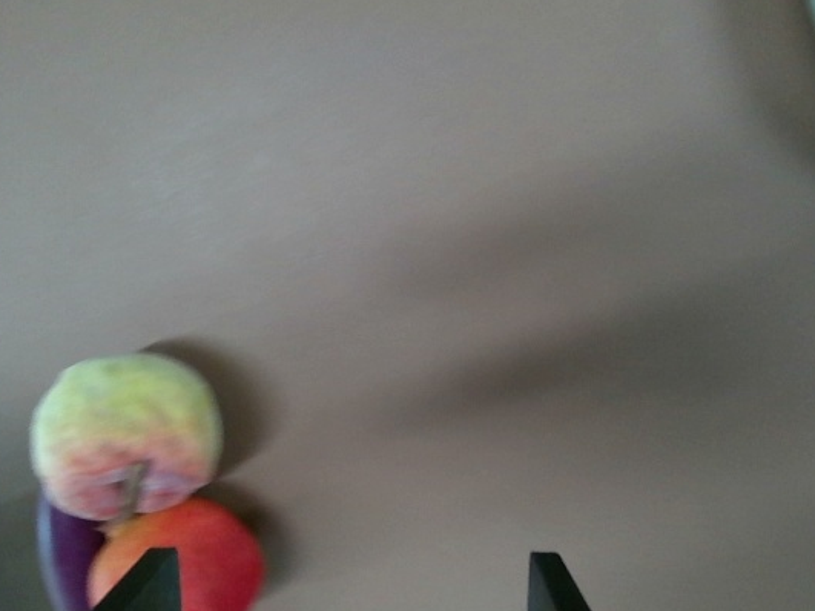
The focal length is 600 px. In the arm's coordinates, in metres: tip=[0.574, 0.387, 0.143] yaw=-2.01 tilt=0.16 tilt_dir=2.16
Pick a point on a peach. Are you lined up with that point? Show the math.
Peach: pixel (120, 415)
Going straight down, the gripper lands at: (396, 397)
Offset right in the image ≈ -0.112 m
Offset up in the image ≈ 0.011 m (measured parallel to the ground, though from here the point appears below the landing spot)
Image right, in the arm's axes = (cos(yaw), sin(yaw)) = (cos(-2.01), sin(-2.01)) = (-0.425, -0.905)
Image up, in the arm's axes = (-sin(yaw), cos(yaw)) = (0.905, -0.425)
Move = offset right × image right + offset up × image up = -0.112 × (-0.425, -0.905) + 0.011 × (0.905, -0.425) = (0.058, 0.097) m
Target = tip + move = (0.574, 0.387) + (0.058, 0.097) = (0.632, 0.484) m
Length of the move = √(0.058² + 0.097²) = 0.113 m
Lined up (within 0.02 m)? 0.113 ≥ 0.02, so no
